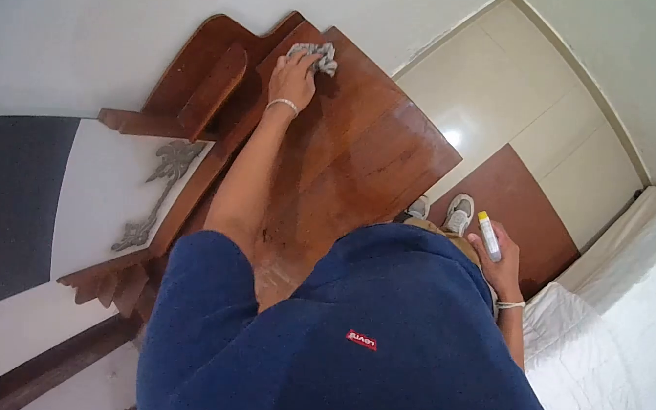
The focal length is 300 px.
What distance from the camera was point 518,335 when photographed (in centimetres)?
41.1

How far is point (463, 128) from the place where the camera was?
126.1cm

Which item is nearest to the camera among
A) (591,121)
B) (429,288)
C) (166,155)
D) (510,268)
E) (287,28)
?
(429,288)

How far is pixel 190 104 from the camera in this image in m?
0.544

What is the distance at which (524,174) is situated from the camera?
3.814 feet

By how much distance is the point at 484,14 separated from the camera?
1073 millimetres

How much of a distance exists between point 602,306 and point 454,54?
47.71 inches

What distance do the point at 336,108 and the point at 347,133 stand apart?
67 mm

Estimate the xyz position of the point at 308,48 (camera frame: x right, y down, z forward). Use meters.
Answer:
(-0.050, -0.320, 0.561)

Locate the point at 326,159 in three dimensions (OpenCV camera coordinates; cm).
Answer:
(-0.6, -10.8, 71.4)

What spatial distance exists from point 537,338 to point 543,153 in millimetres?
828

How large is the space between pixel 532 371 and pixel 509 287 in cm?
63.8

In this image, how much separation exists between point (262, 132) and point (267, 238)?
1.211 feet

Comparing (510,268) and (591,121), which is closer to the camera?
(510,268)

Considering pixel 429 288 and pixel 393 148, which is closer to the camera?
pixel 429 288

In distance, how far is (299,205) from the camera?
0.752 meters

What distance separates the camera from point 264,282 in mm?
817

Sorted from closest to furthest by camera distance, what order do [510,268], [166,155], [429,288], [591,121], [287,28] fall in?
1. [429,288]
2. [510,268]
3. [287,28]
4. [166,155]
5. [591,121]

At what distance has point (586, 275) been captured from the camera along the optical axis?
794 mm

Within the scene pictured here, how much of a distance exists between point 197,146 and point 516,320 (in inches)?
31.08

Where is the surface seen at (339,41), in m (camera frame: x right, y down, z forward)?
(0.014, -0.405, 0.668)

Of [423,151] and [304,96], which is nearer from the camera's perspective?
[304,96]

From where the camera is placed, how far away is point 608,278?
0.688m
